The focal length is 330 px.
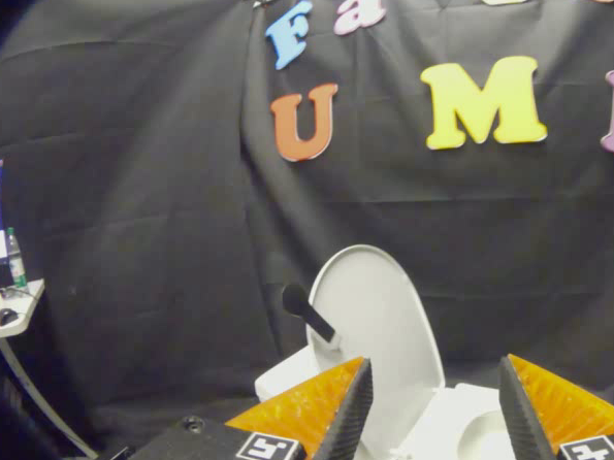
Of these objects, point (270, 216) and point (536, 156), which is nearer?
point (536, 156)

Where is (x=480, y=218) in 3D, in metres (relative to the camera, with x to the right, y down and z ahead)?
(0.567, -0.047, 0.991)

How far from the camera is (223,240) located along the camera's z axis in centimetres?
145.5

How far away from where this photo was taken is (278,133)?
144.8 centimetres

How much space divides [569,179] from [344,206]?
839mm

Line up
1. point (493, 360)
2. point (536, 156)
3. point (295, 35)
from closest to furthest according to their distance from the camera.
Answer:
point (536, 156), point (493, 360), point (295, 35)

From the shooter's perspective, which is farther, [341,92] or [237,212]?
[237,212]

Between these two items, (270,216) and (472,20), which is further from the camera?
(270,216)

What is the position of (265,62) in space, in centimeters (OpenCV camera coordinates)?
(-28.7, -90.5, 143.3)

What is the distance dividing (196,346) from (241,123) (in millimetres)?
1138

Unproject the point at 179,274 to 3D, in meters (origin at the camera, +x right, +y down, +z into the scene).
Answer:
(-0.578, 0.208, 1.358)

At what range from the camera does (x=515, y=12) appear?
28.85 inches

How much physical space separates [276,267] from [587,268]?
127.4cm

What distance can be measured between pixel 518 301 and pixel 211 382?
1360 millimetres

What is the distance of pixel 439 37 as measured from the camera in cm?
92.1

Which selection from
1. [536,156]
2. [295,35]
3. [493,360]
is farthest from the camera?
[295,35]

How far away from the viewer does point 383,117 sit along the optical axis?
113.5 centimetres

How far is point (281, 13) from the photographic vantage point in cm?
133.9

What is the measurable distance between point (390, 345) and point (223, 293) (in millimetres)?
991

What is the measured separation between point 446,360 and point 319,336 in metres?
0.99

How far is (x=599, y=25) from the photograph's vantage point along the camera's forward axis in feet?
1.81

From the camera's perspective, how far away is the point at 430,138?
1031mm

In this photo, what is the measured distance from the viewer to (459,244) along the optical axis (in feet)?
3.46
